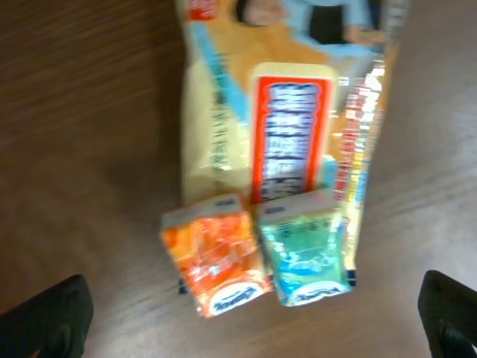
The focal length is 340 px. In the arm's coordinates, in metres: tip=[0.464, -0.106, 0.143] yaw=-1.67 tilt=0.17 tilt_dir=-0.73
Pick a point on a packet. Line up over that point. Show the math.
Packet: at (208, 238)
Spot straight below the gripper: (237, 166)
Gap right in the image ≈ -0.018 m
Gap up in the image ≈ -0.039 m
Image right, in the arm's axes = (cos(yaw), sin(yaw)) = (cos(-1.67), sin(-1.67)) = (-0.099, -0.995)
Image up, in the arm's axes = (-sin(yaw), cos(yaw)) = (0.995, -0.099)
Move = gap right × image right + gap up × image up = -0.018 × (-0.099, -0.995) + (-0.039) × (0.995, -0.099) = (-0.037, 0.022) m
Target = tip + move = (0.464, -0.106) + (-0.037, 0.022) = (0.427, -0.084) m
Distance to move = √((-0.037)² + 0.022²) = 0.043 m
Already lined up (within 0.02 m)? 0.043 ≥ 0.02, so no
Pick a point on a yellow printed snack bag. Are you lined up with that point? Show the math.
Yellow printed snack bag: at (292, 44)
Spot straight below the gripper: (237, 166)
Gap right in the image ≈ 0.030 m
Gap up in the image ≈ 0.071 m
Image right, in the arm's axes = (cos(yaw), sin(yaw)) = (cos(-1.67), sin(-1.67)) = (-0.099, -0.995)
Image up, in the arm's axes = (-sin(yaw), cos(yaw)) = (0.995, -0.099)
Move = gap right × image right + gap up × image up = 0.030 × (-0.099, -0.995) + 0.071 × (0.995, -0.099) = (0.068, -0.037) m
Target = tip + move = (0.464, -0.106) + (0.068, -0.037) = (0.532, -0.143) m
Distance to move = √(0.068² + (-0.037)²) = 0.077 m
Lined up (within 0.02 m)? 0.077 ≥ 0.02, so no
